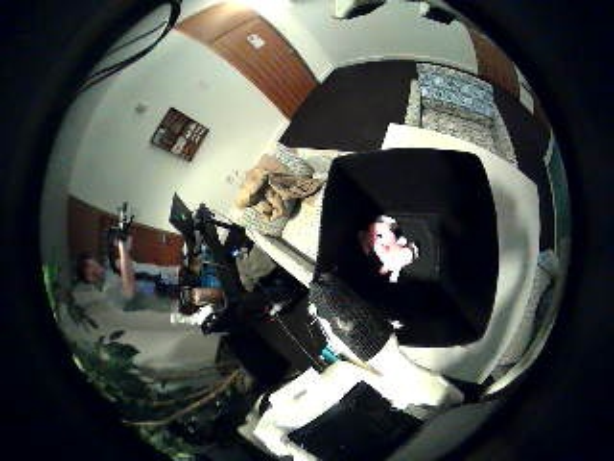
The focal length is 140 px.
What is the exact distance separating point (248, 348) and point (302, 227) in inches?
51.10

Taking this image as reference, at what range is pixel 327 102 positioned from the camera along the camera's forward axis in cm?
194.2

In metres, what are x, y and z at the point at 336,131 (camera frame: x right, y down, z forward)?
(0.417, -1.239, 1.655)

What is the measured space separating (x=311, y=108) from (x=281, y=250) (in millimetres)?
2565

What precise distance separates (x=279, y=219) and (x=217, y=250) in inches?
18.96

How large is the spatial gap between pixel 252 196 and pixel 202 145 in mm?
1695

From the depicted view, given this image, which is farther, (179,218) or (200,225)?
(200,225)

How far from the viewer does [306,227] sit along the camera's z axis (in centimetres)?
100.0

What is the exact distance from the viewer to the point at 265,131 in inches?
85.29

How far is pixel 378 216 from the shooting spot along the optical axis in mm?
433

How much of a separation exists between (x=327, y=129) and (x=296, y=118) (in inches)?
37.36

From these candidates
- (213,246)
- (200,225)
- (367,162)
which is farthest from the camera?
(200,225)

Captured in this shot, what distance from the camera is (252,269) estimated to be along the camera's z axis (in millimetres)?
1273

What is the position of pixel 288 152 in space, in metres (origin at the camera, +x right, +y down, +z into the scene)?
(-0.116, -0.539, 0.983)

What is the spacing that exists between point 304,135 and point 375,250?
218.6 centimetres

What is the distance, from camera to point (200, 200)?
189.7 centimetres

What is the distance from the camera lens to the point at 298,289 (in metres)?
1.210

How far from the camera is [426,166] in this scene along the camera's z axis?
0.200 meters

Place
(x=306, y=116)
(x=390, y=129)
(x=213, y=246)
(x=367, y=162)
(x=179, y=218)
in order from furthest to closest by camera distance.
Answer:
(x=306, y=116) > (x=213, y=246) > (x=179, y=218) > (x=390, y=129) > (x=367, y=162)

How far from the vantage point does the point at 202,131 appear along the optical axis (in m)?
1.492

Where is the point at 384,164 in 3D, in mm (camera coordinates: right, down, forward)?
(151, -118, 238)

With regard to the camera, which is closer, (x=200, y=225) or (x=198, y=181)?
(x=200, y=225)

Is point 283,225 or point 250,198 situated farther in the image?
point 283,225
